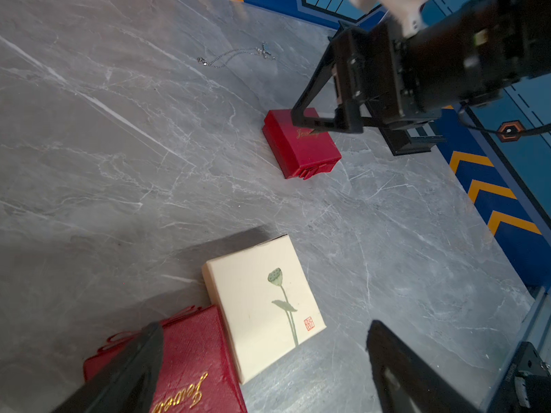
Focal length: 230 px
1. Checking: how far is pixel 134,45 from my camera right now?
28.3 cm
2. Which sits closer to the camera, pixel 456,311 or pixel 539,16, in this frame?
pixel 539,16
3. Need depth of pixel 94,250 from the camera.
18.7 cm
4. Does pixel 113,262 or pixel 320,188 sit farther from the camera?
pixel 320,188
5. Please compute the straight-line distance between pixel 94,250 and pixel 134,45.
24.7 cm
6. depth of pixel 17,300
15.5 cm
